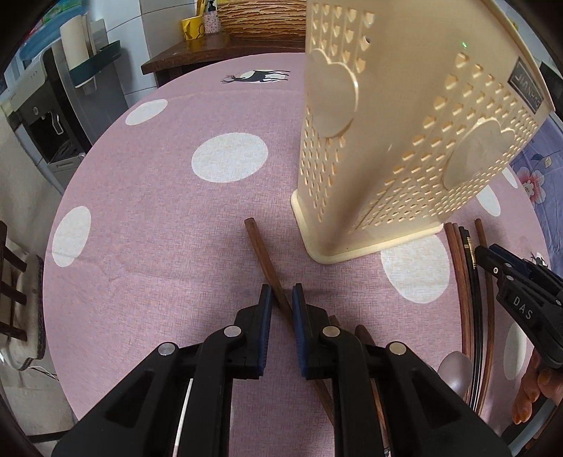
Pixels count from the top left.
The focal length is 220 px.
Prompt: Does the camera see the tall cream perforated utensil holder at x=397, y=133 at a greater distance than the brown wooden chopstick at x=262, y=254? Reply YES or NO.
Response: NO

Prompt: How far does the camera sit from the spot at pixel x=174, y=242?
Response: 14.2 cm

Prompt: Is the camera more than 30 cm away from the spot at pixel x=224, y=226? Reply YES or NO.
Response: NO

